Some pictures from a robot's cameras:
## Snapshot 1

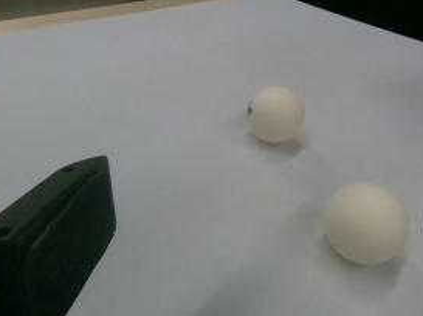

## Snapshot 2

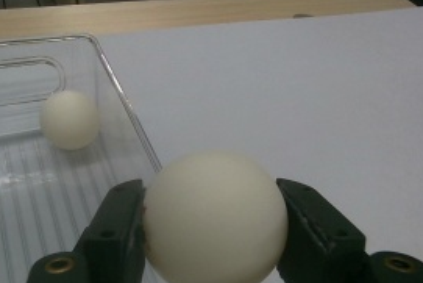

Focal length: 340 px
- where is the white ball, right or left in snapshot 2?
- left
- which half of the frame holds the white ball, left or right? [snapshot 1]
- right
